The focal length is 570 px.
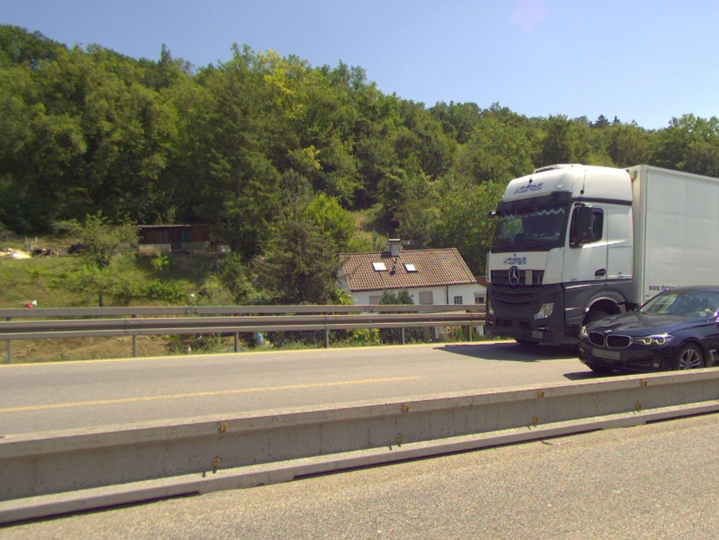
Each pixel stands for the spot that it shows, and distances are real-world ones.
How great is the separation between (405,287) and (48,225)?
42693 mm

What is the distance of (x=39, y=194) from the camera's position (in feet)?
202

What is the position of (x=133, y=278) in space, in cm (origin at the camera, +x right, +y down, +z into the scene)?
(-1928, 74, 5084)

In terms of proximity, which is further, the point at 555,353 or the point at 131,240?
the point at 131,240

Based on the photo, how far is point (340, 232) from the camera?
54.8m

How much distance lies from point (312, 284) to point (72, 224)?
27.3 m

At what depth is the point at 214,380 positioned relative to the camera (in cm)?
802

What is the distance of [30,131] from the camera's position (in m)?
59.8

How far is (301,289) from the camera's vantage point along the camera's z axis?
36.2 meters

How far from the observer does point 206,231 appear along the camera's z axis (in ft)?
204

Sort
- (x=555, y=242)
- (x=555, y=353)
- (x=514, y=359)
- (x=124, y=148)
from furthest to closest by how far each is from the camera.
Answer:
(x=124, y=148), (x=555, y=242), (x=555, y=353), (x=514, y=359)

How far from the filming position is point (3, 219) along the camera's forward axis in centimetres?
6040

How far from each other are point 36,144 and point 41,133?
1.25 m

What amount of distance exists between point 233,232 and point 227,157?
7.12 metres

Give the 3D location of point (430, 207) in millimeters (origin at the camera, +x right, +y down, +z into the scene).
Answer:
(8356, -7067, 66547)

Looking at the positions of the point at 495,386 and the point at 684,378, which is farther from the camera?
the point at 495,386

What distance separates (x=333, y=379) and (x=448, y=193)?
6646cm

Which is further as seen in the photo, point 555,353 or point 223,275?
point 223,275

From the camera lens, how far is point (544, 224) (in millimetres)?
13913

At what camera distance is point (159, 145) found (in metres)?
70.2

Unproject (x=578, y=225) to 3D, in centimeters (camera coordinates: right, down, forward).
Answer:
(562, -109, 1421)

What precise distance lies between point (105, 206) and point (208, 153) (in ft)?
52.3

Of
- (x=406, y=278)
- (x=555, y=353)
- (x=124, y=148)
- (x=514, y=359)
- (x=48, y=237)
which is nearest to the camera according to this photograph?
(x=514, y=359)
